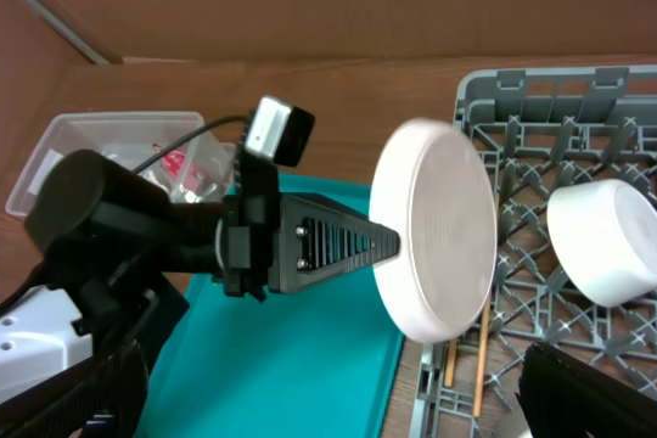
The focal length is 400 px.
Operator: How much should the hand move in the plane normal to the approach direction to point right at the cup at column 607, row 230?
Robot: Right 9.0 inches and down 2.9 inches
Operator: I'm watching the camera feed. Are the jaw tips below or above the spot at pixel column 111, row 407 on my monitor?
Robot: Above
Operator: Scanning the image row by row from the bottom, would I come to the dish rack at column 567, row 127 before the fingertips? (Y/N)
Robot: N
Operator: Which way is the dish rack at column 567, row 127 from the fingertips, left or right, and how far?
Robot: Right 9.8 inches
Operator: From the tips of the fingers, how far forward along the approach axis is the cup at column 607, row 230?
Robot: 8.7 inches
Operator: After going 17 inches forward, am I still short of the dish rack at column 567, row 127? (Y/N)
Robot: N
